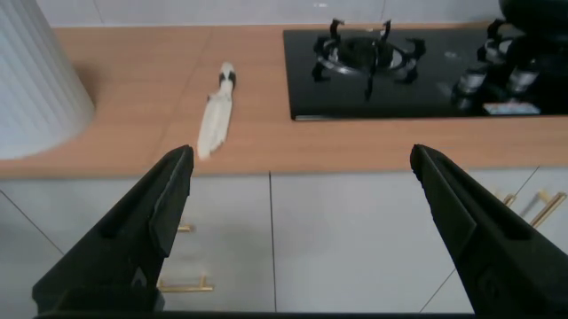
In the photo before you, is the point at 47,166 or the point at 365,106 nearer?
the point at 47,166

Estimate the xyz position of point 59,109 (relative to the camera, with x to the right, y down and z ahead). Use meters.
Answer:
(-0.305, -0.069, 0.390)

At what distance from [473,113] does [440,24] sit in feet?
1.513

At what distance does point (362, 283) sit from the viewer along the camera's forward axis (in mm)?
749

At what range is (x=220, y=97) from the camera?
0.482 m

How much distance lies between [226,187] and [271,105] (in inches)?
6.44

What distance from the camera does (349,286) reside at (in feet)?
2.510

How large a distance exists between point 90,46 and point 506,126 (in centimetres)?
85.7

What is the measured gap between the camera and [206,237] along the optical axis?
0.533 meters

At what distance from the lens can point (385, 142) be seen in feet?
1.415

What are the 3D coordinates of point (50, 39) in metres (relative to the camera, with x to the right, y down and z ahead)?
(-0.298, -0.155, 0.367)

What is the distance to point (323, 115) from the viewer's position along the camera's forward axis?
1.539 ft

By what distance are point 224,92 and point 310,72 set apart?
0.180 metres

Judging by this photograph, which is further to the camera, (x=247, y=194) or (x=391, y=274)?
(x=391, y=274)

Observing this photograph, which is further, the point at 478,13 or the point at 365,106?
the point at 478,13

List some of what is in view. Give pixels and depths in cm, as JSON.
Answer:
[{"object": "white cylindrical knife holder", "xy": [33, 81], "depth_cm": 35.2}, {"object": "black gas hob", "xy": [400, 61], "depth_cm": 59.9}]

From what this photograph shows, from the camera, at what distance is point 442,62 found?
61.8 cm

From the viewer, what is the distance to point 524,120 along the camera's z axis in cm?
48.1
